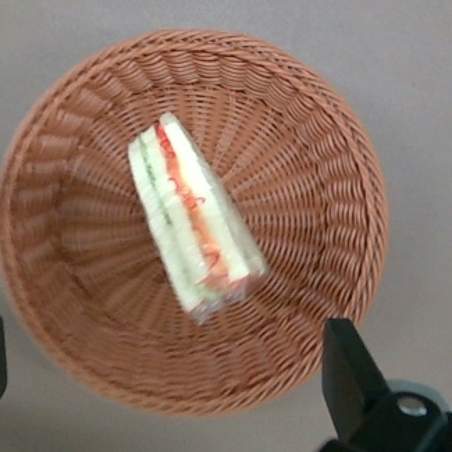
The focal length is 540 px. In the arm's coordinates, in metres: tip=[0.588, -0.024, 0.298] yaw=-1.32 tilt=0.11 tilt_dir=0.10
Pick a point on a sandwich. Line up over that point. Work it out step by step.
Sandwich: pixel (192, 216)
Going straight down, the gripper lands at: (183, 216)
Gap right in the picture ≈ 0.006 m
Gap up in the picture ≈ -0.001 m
Picture right, in the arm's axes = (cos(yaw), sin(yaw)) = (cos(-1.32), sin(-1.32)) = (0.248, -0.969)
Picture up, in the arm's axes = (-sin(yaw), cos(yaw)) = (0.969, 0.248)
Move = gap right × picture right + gap up × picture up = 0.006 × (0.248, -0.969) + (-0.001) × (0.969, 0.248) = (0.001, -0.006) m
Target = tip + move = (0.588, -0.024) + (0.001, -0.006) = (0.589, -0.030) m
Distance to move = √(0.001² + (-0.006)²) = 0.006 m
Already lined up (within 0.02 m)? 0.006 < 0.02, so yes
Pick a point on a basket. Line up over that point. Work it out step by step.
Basket: pixel (59, 273)
Going straight down, the gripper lands at: (183, 216)
Gap right in the picture ≈ -0.104 m
Gap up in the picture ≈ -0.060 m
Picture right, in the arm's axes = (cos(yaw), sin(yaw)) = (cos(-1.32), sin(-1.32)) = (0.248, -0.969)
Picture up, in the arm's axes = (-sin(yaw), cos(yaw)) = (0.969, 0.248)
Move = gap right × picture right + gap up × picture up = -0.104 × (0.248, -0.969) + (-0.060) × (0.969, 0.248) = (-0.084, 0.086) m
Target = tip + move = (0.588, -0.024) + (-0.084, 0.086) = (0.504, 0.062) m
Distance to move = √((-0.084)² + 0.086²) = 0.120 m
Already lined up (within 0.02 m)? 0.120 ≥ 0.02, so no
